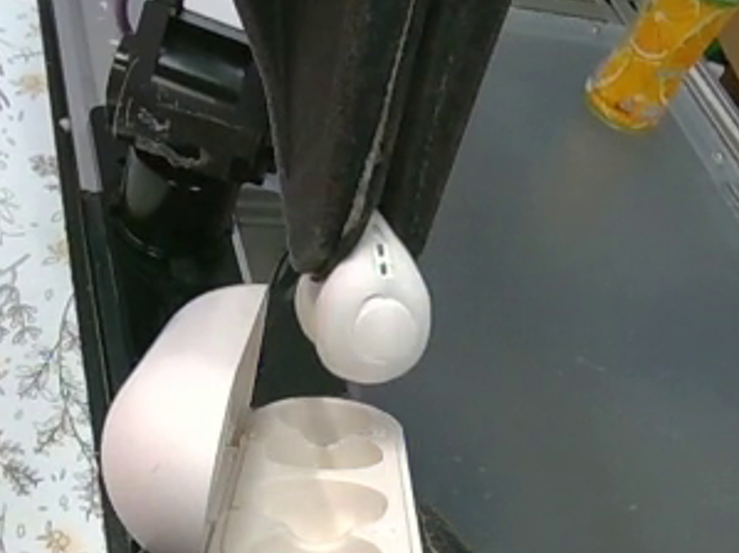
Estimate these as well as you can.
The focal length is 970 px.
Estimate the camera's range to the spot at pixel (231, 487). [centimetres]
~11.0 cm
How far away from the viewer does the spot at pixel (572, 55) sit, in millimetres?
~857 mm
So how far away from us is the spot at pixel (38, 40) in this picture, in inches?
~24.9 in
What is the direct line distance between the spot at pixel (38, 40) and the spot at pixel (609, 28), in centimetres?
~50.5 cm
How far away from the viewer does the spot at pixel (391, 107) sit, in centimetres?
~12.3 cm
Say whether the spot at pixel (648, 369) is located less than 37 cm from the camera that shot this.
No
